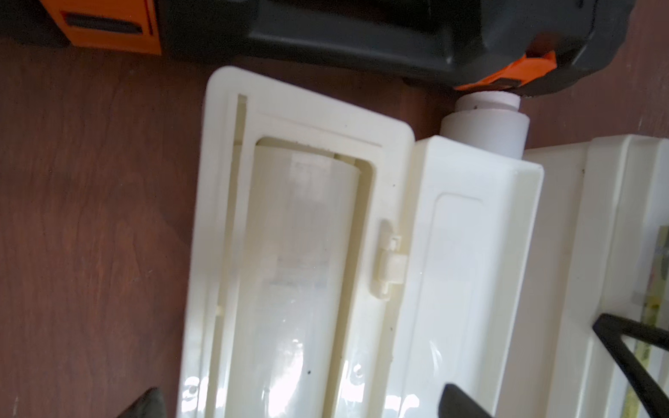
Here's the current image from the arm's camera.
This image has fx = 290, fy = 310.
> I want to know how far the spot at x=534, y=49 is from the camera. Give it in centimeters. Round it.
19 cm
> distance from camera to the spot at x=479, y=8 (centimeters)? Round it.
16 cm
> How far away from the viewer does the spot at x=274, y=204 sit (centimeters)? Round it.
12 cm
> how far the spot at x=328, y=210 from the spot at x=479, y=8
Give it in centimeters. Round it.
12 cm
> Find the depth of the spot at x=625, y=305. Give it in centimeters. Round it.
21 cm
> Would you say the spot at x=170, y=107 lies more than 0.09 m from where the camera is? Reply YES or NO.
YES
